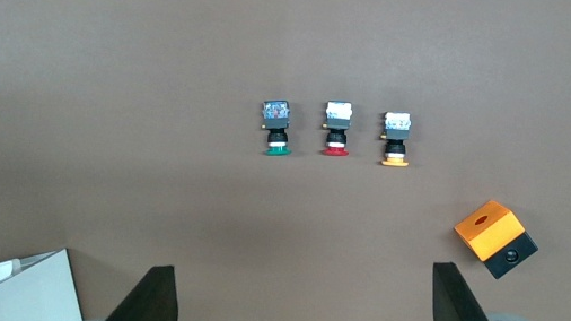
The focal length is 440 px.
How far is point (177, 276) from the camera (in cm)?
66.3
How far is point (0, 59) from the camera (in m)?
0.66
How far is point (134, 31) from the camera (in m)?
0.65
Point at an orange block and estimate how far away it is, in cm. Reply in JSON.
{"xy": [486, 230], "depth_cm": 58.5}
